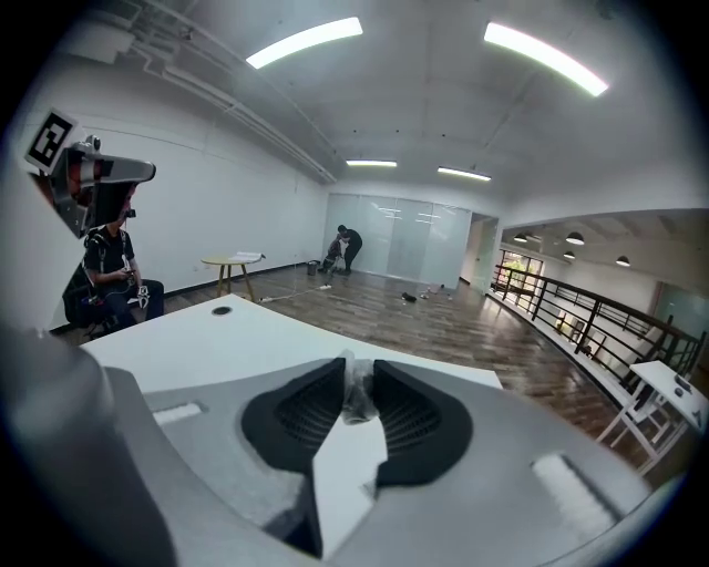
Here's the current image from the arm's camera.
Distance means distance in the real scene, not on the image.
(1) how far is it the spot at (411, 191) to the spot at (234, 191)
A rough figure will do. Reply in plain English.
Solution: 4.0 meters
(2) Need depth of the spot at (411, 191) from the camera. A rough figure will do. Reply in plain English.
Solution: 4.0 meters or so.
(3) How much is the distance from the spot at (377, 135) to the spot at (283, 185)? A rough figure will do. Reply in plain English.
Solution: 2.4 meters
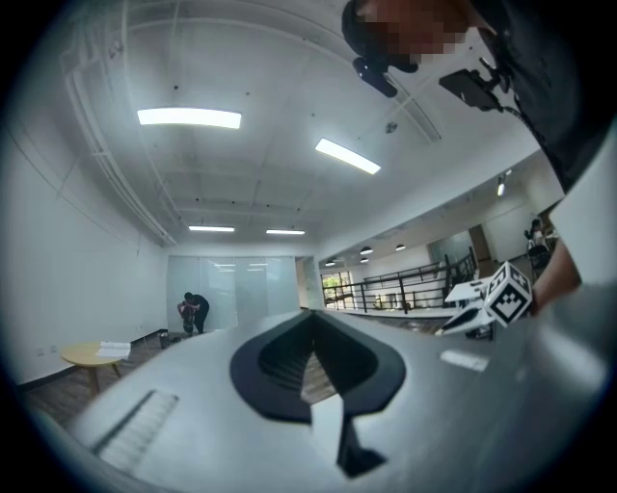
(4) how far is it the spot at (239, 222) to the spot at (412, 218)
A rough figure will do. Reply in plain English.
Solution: 4.7 meters
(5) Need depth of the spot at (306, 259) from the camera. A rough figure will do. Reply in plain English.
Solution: 5.9 meters or so.
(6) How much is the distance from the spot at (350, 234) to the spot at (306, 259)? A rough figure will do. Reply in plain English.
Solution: 2.4 meters
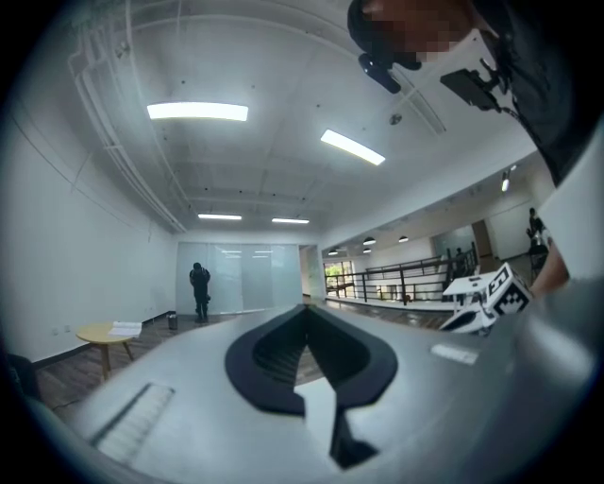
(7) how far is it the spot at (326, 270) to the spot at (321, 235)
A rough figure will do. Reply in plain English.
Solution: 1.4 meters
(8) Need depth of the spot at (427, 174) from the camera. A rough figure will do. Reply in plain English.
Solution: 2.1 meters or so.
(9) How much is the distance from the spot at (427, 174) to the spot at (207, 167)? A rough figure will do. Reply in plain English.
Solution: 4.6 meters
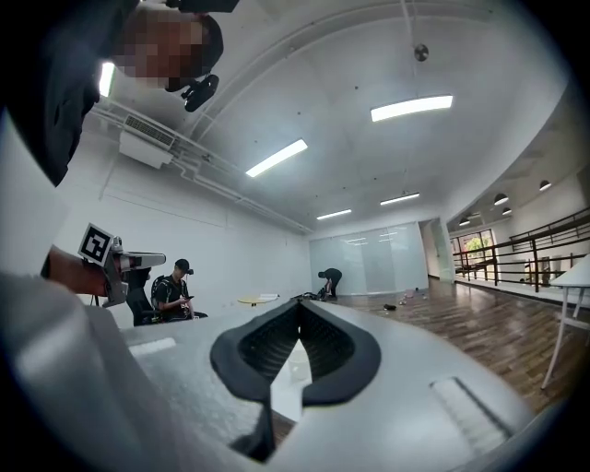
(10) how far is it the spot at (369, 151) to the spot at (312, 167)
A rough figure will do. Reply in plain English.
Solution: 1.4 meters
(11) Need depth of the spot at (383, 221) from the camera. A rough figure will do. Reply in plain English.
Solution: 4.3 meters or so.
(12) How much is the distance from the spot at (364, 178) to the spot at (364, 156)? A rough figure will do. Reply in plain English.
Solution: 0.9 meters
